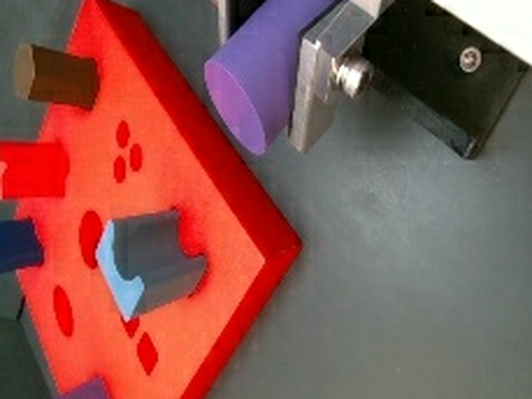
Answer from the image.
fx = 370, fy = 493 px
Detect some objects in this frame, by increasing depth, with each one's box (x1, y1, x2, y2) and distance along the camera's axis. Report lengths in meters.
1. light blue block: [95, 211, 207, 320]; 0.208 m
2. brown peg: [14, 44, 100, 109]; 0.250 m

